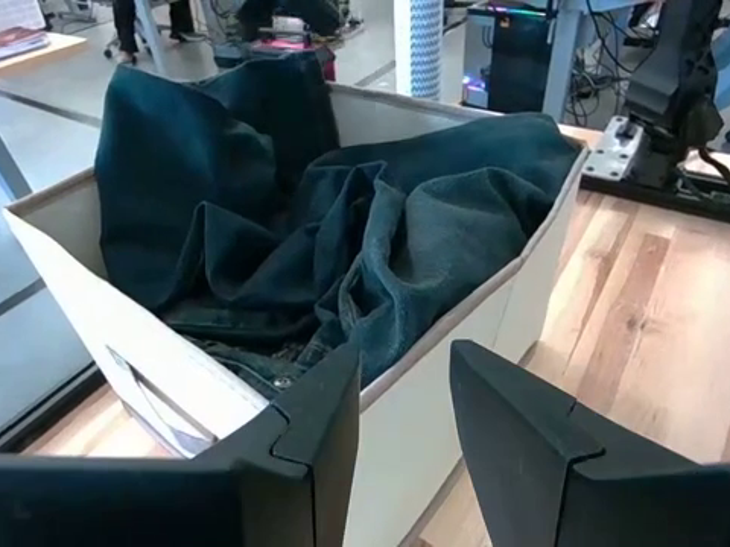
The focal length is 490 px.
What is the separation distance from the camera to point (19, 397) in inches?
55.54

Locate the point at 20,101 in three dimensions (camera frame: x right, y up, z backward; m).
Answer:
(-2.275, 1.139, -3.179)

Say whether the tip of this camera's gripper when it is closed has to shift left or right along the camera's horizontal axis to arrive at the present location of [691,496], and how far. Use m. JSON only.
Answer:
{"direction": "right", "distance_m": 0.018}

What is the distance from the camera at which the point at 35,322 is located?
1.64 metres

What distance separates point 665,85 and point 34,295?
1.97 metres

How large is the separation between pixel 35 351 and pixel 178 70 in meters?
2.33

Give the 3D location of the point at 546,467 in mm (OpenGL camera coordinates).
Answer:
(23, -25, -63)

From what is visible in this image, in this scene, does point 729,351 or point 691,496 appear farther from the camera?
point 729,351

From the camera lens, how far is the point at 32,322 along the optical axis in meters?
1.65

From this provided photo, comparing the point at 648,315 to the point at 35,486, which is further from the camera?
the point at 648,315

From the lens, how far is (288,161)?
39.5cm

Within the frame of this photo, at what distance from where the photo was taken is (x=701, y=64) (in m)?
0.53

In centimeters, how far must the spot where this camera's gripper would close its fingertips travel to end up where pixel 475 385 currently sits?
2.6

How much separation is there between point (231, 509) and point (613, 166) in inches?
28.40

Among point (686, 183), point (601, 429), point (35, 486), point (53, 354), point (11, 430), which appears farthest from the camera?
point (53, 354)

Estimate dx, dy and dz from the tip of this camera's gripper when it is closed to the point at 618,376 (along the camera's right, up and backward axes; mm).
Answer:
(217, -71, -331)

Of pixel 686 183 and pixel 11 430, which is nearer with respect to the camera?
pixel 11 430

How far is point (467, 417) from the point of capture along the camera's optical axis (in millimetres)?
92

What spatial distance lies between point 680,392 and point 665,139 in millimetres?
316

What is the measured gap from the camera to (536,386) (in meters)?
0.08

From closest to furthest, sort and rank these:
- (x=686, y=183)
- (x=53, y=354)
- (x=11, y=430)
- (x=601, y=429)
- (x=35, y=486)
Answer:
(x=35, y=486) < (x=601, y=429) < (x=11, y=430) < (x=686, y=183) < (x=53, y=354)

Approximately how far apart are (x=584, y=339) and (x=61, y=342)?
1631 mm

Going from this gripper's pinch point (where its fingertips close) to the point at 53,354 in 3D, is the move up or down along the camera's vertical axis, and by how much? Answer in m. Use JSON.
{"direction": "down", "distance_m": 0.238}

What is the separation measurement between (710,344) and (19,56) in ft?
5.42

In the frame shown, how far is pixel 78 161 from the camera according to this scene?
7.954 ft

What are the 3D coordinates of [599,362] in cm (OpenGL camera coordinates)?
(21.4, -8.1, -45.1)

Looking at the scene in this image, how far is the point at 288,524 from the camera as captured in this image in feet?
0.15
